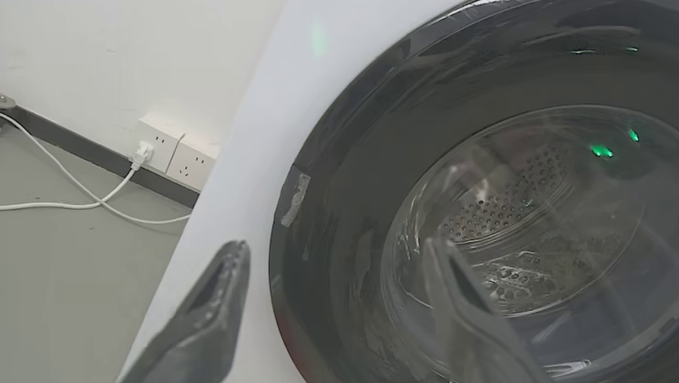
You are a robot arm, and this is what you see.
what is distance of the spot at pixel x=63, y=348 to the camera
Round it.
around 0.64 m
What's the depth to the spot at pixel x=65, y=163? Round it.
around 1.02 m
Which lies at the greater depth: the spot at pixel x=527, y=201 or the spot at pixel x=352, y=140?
the spot at pixel x=527, y=201
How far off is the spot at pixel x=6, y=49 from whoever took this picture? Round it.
around 0.95 m
